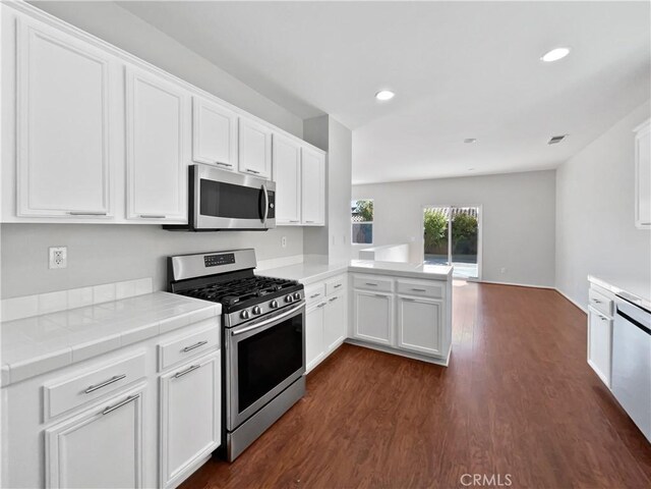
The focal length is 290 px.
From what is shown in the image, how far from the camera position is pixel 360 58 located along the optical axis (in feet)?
7.41

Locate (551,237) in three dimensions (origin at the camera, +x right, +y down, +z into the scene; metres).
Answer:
(5.10, -0.15, 6.57)

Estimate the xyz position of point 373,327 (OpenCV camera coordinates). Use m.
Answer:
(0.53, 0.91, 3.18)

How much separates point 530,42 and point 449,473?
9.31 ft

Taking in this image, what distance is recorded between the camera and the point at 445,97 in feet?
9.57

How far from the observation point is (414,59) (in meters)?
2.26

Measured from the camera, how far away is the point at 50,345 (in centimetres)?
110

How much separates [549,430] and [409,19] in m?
2.86

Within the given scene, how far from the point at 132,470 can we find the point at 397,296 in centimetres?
240

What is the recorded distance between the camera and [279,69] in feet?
8.04

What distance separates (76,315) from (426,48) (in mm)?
2754

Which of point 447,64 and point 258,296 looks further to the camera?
point 447,64

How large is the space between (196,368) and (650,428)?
265cm

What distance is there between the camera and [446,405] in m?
2.27

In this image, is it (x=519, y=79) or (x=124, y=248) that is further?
(x=519, y=79)

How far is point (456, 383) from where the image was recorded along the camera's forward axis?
8.52ft

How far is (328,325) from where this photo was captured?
291 cm

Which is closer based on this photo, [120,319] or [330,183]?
[120,319]

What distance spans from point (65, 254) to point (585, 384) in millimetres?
3994

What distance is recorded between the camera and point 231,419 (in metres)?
1.73

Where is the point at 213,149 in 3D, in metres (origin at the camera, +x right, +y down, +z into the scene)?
(-0.80, -0.68, 2.08)

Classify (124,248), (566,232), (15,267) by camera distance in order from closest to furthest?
1. (15,267)
2. (124,248)
3. (566,232)

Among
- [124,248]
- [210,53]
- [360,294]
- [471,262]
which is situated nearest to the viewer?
[124,248]
